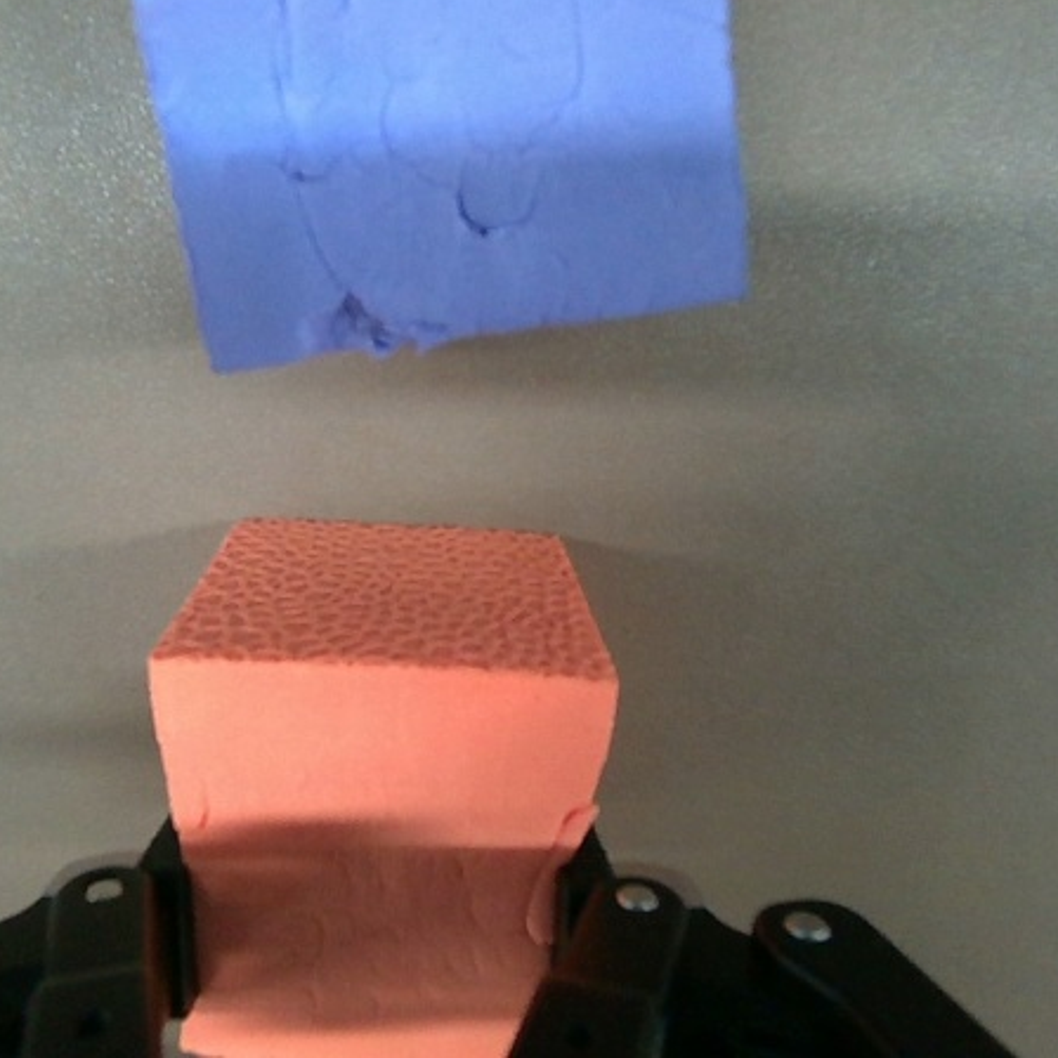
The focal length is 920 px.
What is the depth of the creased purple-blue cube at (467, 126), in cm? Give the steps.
True size ≈ 6.0 cm
Opposite edges: (166, 149), (736, 106)
Size in pixels = √((736 − 166)² + (149 − 106)²) = 572 px
Depth = focal length × true size ÷ size in pixels = 920 × 6.0 ÷ 572 = 9.7 cm
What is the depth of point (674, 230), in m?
0.10
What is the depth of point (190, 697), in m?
0.11
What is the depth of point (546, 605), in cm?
13.3
